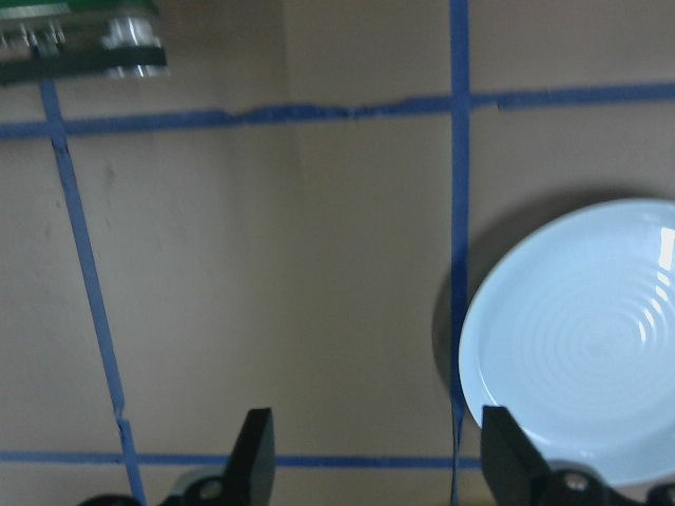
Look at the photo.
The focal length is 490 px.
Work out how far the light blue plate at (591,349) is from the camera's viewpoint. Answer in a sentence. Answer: In this image, the depth of the light blue plate at (591,349) is roughly 0.316 m.
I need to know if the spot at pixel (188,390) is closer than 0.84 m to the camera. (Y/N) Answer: Y
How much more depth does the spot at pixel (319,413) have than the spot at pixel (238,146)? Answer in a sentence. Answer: Along the viewing axis, the spot at pixel (319,413) lies beyond the spot at pixel (238,146) by 0.055 m.
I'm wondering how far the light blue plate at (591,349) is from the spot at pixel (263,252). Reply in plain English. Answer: Straight-line distance, the spot at pixel (263,252) to the light blue plate at (591,349): 0.222 m.
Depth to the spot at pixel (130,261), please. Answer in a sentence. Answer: The depth of the spot at pixel (130,261) is 0.326 m.
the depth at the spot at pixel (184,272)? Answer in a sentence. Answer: The depth of the spot at pixel (184,272) is 0.325 m.
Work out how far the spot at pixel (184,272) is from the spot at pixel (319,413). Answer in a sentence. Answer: distance from the spot at pixel (184,272) to the spot at pixel (319,413) is roughly 0.138 m
